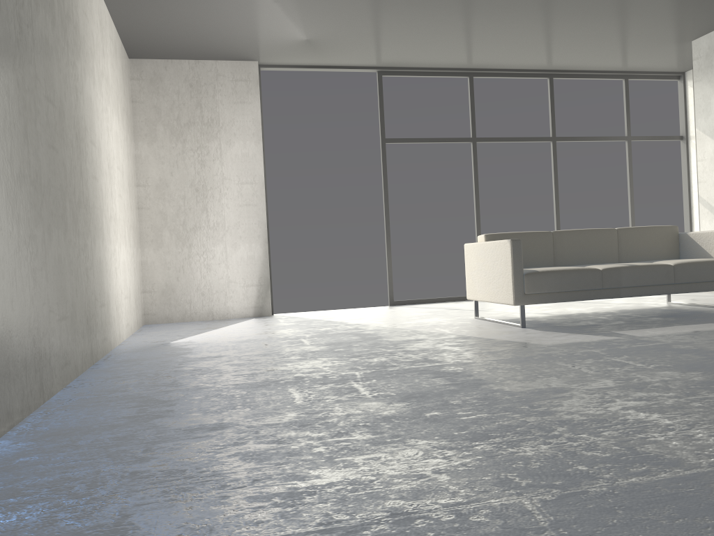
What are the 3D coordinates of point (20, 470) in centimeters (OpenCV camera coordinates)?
(-89, 54, 164)

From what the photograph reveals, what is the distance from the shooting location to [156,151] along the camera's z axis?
585 centimetres

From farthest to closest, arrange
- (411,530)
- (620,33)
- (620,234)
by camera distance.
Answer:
(620,33) → (620,234) → (411,530)

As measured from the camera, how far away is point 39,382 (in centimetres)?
243

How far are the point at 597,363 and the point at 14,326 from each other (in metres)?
2.34

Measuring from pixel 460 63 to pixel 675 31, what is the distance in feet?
6.64

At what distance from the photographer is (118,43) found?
5139 mm

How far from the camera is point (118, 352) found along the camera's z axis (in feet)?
13.0

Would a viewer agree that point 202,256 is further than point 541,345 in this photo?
Yes

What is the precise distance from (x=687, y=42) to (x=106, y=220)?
18.8 feet

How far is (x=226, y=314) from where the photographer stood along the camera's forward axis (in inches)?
236

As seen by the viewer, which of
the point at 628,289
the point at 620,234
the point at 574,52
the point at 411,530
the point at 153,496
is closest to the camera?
the point at 411,530

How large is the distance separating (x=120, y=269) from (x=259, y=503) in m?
3.69

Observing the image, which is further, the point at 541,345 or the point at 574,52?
the point at 574,52

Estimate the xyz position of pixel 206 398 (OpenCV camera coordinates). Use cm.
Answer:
(-59, 51, 241)

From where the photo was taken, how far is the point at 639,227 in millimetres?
4958

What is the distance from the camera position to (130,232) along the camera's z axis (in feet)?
17.3

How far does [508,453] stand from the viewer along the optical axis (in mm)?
1568

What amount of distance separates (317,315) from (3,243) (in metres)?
3.86

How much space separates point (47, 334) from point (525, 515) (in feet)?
7.00

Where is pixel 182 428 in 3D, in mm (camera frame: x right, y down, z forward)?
(-560, 513, 1982)

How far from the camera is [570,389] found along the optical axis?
2.24 meters

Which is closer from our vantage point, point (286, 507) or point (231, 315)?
point (286, 507)
